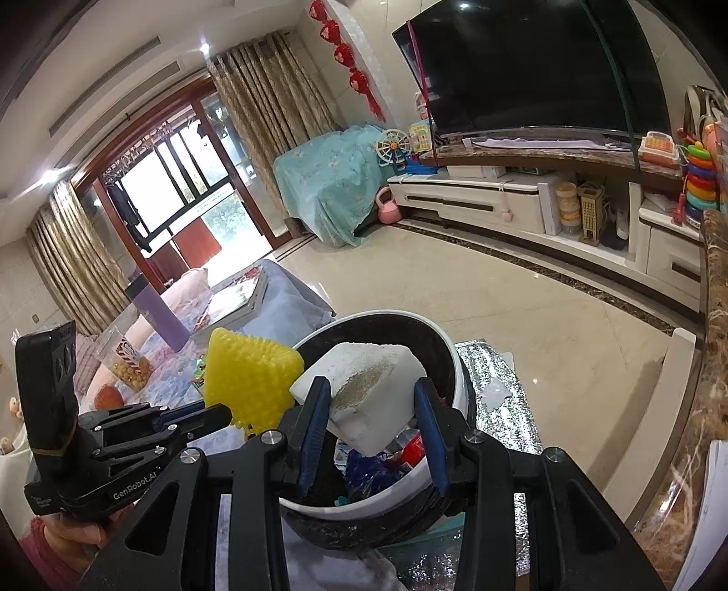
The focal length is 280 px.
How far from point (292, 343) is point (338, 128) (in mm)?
2600

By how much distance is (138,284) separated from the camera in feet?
1.419

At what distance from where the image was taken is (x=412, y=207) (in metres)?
1.646

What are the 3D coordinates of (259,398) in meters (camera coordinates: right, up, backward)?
(-0.075, -0.058, -0.175)

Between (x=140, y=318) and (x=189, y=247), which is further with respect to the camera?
(x=189, y=247)

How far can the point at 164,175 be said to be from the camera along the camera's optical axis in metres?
2.631

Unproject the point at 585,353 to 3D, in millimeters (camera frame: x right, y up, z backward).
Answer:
(585, -107, -594)

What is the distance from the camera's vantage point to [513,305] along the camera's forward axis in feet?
2.799

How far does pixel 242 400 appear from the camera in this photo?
0.171m

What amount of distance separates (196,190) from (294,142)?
5.927ft

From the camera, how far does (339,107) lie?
6.873ft

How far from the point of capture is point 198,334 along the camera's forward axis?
0.451 meters

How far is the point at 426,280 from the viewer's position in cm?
117.8

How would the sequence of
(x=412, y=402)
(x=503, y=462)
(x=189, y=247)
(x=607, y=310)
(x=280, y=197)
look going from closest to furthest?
(x=503, y=462), (x=412, y=402), (x=607, y=310), (x=280, y=197), (x=189, y=247)

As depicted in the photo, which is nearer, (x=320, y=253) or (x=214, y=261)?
(x=320, y=253)

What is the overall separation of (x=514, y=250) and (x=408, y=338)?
1.031m

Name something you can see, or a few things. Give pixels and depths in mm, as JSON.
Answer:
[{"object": "white foam block", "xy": [364, 396], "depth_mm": 115}]

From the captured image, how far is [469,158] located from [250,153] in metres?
1.936
